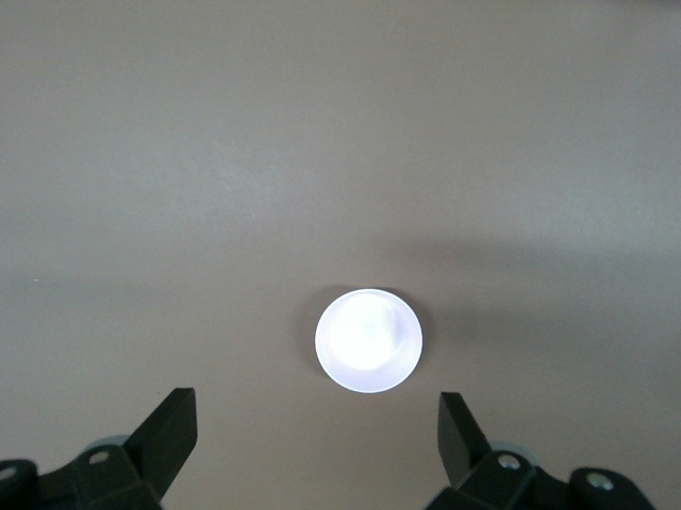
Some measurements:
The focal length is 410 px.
| estimated depth of pixel (238, 166) | 48.2 centimeters. |
| camera-to-pixel (11, 150) distance | 48.6 centimeters. |
| pixel (413, 465) distance to camera | 50.9 centimeters. |
